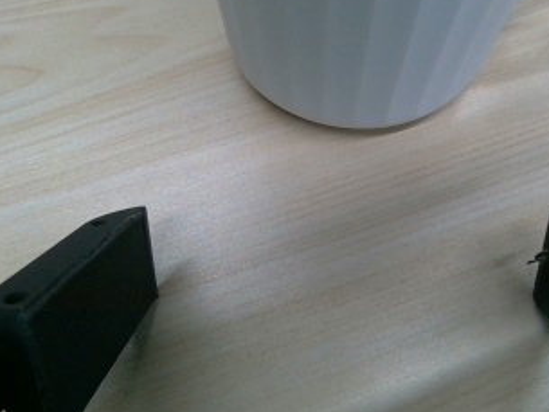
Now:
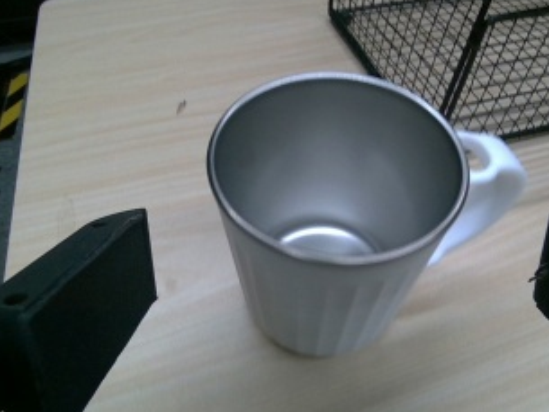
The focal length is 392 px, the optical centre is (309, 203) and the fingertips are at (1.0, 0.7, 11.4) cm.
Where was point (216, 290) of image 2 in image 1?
[194, 56]
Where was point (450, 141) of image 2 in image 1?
out of view
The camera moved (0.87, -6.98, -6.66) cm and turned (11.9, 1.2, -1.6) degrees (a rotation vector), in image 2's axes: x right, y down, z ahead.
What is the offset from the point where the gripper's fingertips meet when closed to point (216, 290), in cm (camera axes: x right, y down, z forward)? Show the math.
In image 1: (194, 56)
Lens distortion: small
Corrected for the turn = (194, 56) rotated by (-11.9, -1.2, 1.6) degrees = (194, 140)
Shift in y = 140 - 290 = -150 px
Pixels from centre = 140 - 203 = -63 px
Depth = (focal length * move down - pixels from centre * move ahead) / shift = (392 * (-6.98) - (-63) * (-6.66)) / (-150) = (-2736.16 - 419.58) / (-150) = -3155.74 / (-150) = 21.0 cm
Right of the camera = (x - centre x) * depth / focal length = (216 - 309) * 21.0 / 392 = -5.0 cm
Down from the camera = (y - centre y) * depth / focal length = (290 - 203) * 21.0 / 392 = 4.7 cm
Offset = (right, down, depth) - fingertips = (-5.0, 4.7, 21.0) - (1.0, 0.7, 11.4) = (-6.0, 4.0, 9.6) cm
Would the fingertips close on that exact spot? no
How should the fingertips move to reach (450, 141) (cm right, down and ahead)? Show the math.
In image 1: out of view, so can't triangulate
Depth ~ 14.4 cm
Right of the camera = (x - centre x) * depth / focal length = (450 - 309) * 14.4 / 392 = 5.2 cm
Down from the camera = (y - centre y) * depth / focal length = (141 - 203) * 14.4 / 392 = -2.3 cm
Offset = (right, down, depth) - fingertips = (5.2, -2.3, 14.4) - (1.0, 0.7, 11.4) = (4.2, -3.0, 3.0) cm
Would the fingertips close on that exact spot? no
